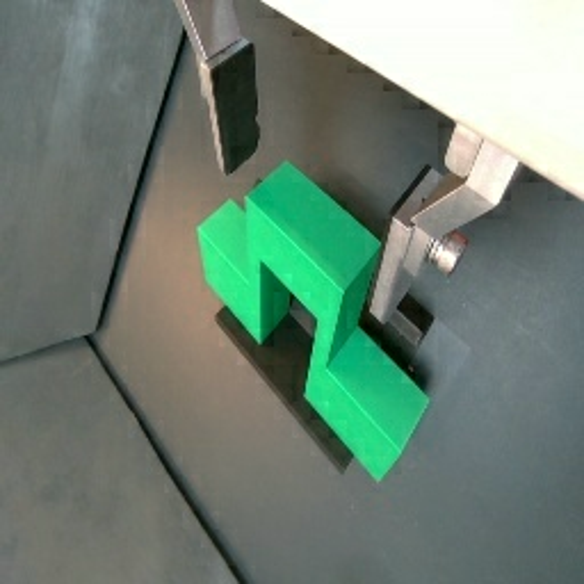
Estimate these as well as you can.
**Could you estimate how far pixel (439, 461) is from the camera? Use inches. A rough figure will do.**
9 in.

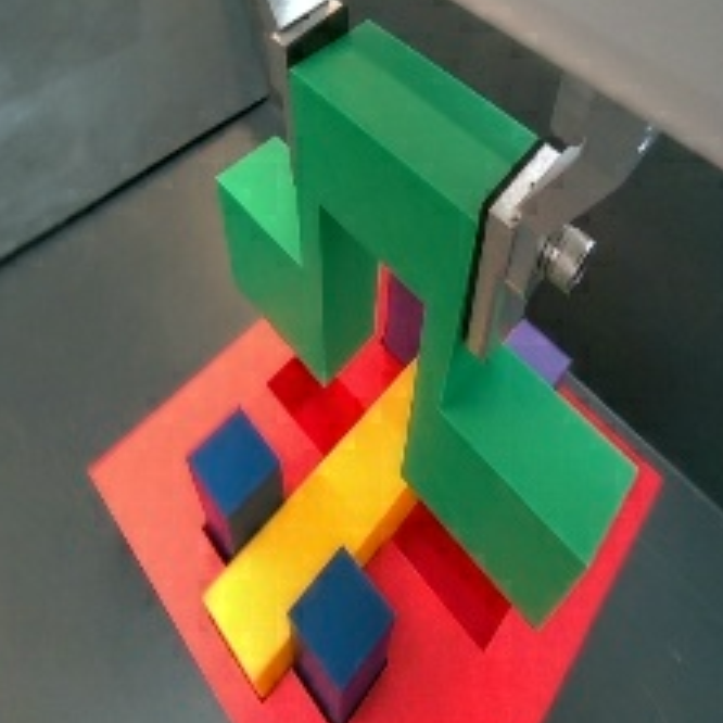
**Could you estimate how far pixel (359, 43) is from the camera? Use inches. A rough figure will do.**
5 in.

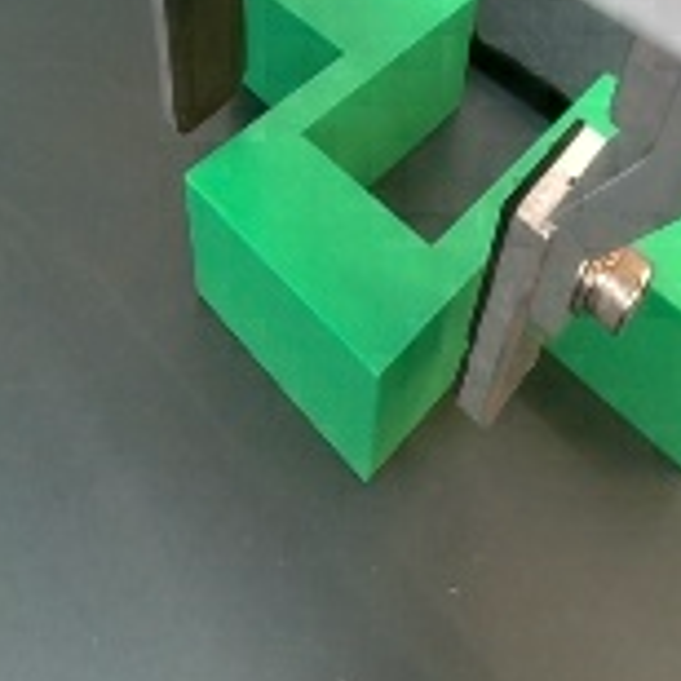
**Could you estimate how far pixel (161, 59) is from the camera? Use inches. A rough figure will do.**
6 in.

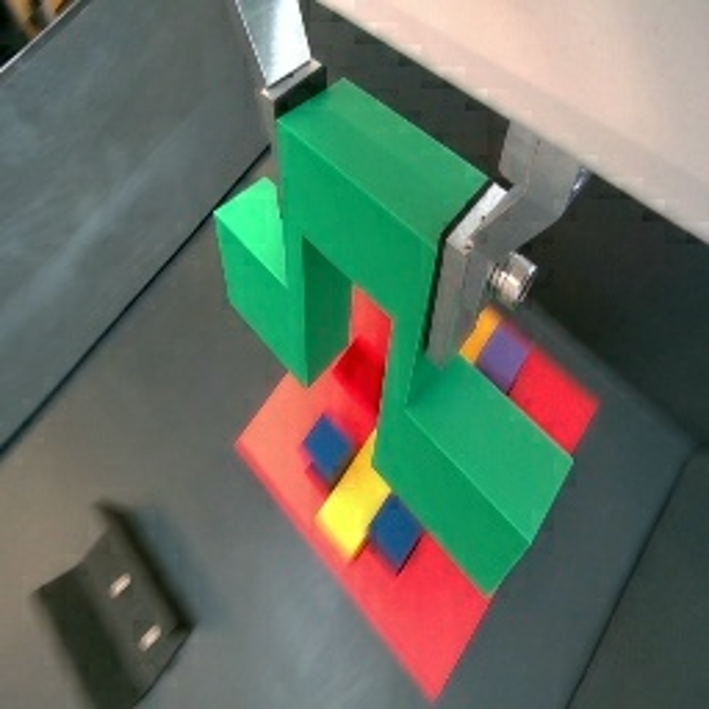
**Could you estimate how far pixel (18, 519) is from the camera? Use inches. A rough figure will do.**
18 in.

